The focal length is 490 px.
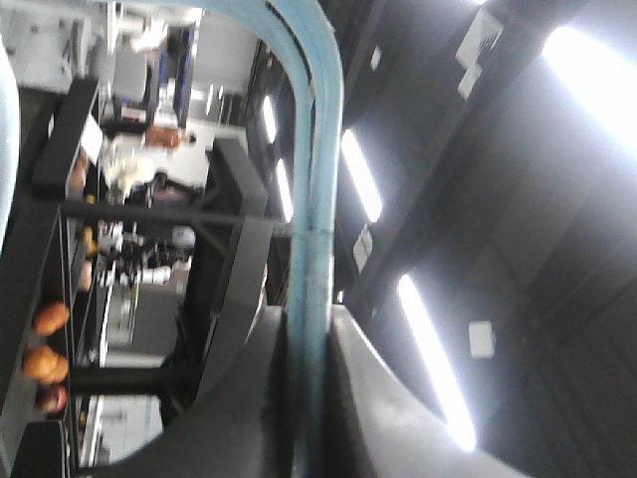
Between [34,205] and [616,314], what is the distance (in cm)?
325.5

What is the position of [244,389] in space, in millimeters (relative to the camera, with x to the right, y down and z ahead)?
(-10, 28, 80)

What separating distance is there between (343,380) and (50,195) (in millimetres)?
1739

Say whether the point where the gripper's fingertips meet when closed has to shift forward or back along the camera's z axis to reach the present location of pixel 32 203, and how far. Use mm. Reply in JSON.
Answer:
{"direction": "forward", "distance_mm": 1426}

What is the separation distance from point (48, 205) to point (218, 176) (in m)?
0.632

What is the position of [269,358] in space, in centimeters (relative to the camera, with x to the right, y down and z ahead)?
(-0.7, 2.6, 9.1)

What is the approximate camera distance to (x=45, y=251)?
4.698 ft

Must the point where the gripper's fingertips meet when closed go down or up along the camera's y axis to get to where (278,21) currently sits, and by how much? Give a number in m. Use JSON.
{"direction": "up", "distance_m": 0.068}

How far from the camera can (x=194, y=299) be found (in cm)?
255.8

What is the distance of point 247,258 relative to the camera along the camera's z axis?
5.324 ft

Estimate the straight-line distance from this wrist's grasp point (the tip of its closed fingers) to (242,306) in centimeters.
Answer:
144.3

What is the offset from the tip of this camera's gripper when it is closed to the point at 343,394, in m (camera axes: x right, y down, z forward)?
(0.007, 0.003, -0.030)

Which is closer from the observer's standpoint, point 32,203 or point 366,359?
point 366,359

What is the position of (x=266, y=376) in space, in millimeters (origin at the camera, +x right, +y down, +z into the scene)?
(-7, 28, 85)

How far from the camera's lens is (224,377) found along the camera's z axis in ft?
0.276

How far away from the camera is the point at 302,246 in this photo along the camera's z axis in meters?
0.100

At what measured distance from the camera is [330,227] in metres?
0.105

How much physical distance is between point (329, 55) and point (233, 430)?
0.069 meters

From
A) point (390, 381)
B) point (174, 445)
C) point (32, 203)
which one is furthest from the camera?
point (32, 203)

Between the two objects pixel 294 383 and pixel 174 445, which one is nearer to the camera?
pixel 174 445

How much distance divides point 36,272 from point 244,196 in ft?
2.385

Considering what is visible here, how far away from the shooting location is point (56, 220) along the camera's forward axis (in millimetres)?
1536

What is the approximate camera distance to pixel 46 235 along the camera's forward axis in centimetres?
146.2

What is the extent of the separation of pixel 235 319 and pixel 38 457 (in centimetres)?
118.1

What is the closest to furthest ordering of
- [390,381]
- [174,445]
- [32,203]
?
[174,445] < [390,381] < [32,203]

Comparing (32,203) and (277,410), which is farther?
(32,203)

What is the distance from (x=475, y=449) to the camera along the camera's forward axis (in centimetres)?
6.8
